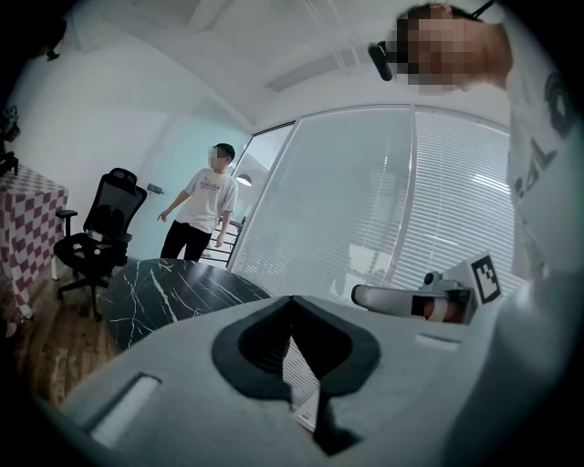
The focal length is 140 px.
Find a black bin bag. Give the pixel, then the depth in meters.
not in view
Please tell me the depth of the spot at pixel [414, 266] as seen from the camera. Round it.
0.51 m
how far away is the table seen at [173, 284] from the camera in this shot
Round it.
0.48 m
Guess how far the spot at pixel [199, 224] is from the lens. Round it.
1.11 m
